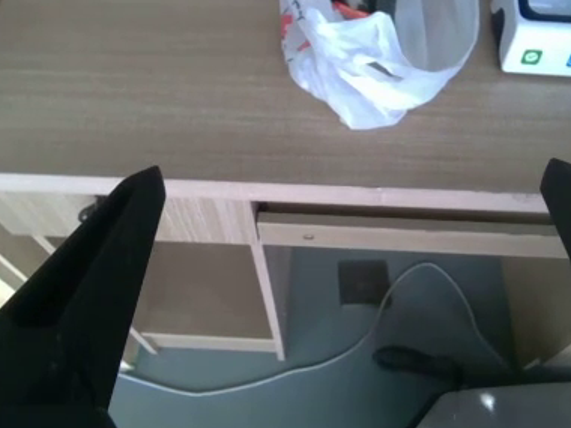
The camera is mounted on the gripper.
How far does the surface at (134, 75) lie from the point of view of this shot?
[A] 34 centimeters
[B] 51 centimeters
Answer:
[B]
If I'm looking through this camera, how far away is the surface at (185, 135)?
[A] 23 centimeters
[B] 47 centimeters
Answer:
[B]
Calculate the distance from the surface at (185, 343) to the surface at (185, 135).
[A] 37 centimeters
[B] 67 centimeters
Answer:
[B]
